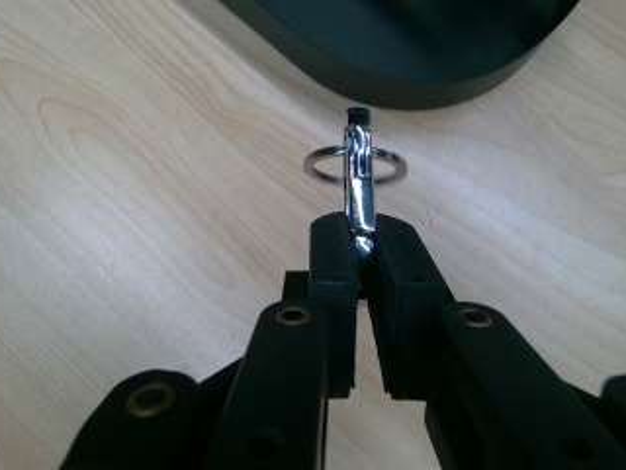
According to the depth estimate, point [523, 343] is 64 millimeters from the camera.
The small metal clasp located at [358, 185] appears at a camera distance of 96 millimeters.
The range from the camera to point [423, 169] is 193 millimeters.
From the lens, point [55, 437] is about 185 millimeters away.
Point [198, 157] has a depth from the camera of 196 millimeters.
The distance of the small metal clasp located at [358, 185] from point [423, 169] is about 107 millimeters.
